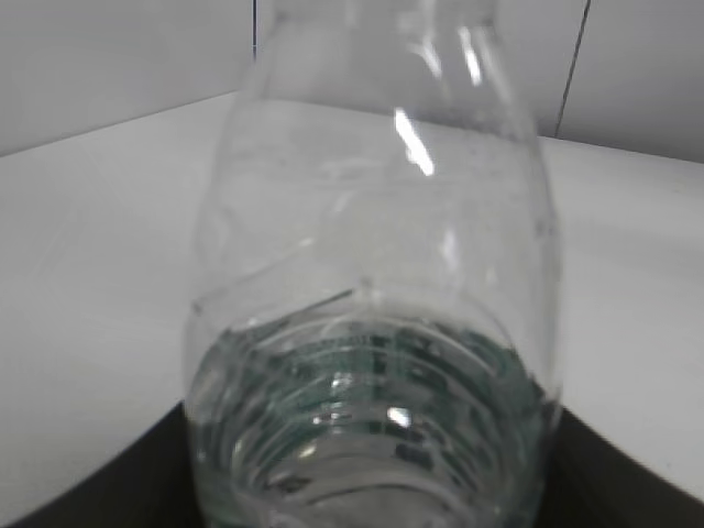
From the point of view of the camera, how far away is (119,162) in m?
0.43

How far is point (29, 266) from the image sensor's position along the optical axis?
0.29m

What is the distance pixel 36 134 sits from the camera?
44.4cm

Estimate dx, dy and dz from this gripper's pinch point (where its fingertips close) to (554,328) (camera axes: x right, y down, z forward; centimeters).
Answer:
(10.7, 0.9, 17.3)

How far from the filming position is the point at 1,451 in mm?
181

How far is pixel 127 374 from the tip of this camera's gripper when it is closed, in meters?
0.14

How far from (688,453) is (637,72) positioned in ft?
1.70

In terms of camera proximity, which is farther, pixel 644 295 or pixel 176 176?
pixel 176 176

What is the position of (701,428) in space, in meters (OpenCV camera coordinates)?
(0.149, 0.078, 0.233)

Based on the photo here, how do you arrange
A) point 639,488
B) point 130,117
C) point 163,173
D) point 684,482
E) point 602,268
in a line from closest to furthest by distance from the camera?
point 639,488 → point 684,482 → point 602,268 → point 163,173 → point 130,117

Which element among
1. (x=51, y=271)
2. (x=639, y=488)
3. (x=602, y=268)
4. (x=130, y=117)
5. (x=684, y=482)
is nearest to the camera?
(x=639, y=488)

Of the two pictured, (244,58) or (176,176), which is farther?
(244,58)

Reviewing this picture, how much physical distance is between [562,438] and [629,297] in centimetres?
27.6

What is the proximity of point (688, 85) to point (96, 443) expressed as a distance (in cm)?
66.6

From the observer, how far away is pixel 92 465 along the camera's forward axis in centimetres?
18.0

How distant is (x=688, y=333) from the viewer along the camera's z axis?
29.8cm

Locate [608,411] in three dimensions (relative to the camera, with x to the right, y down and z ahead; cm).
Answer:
(11.2, 7.2, 23.7)

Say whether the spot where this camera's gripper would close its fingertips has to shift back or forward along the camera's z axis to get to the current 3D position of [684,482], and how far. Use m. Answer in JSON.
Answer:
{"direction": "forward", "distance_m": 0.085}

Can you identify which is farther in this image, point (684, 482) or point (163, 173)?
point (163, 173)

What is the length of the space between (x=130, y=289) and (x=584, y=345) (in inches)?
9.26

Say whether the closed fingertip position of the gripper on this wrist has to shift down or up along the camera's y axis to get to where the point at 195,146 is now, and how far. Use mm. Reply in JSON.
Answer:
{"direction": "up", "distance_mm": 124}

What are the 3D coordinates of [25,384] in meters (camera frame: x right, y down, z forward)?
(-0.126, 0.053, 0.211)

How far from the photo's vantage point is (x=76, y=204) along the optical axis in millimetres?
360

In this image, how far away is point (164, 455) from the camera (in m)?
0.08

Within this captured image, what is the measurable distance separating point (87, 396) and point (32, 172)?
252mm

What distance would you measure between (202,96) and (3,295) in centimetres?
41.1

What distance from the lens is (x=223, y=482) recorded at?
103 millimetres
